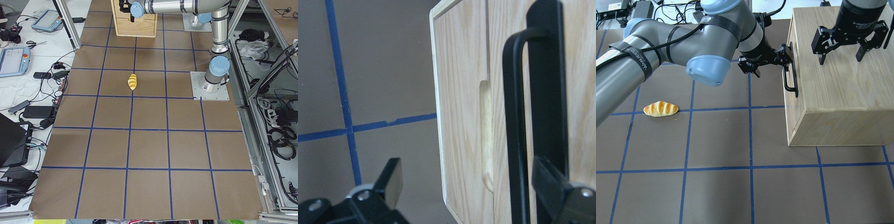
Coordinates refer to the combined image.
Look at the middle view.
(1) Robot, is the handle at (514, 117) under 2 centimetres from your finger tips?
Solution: no
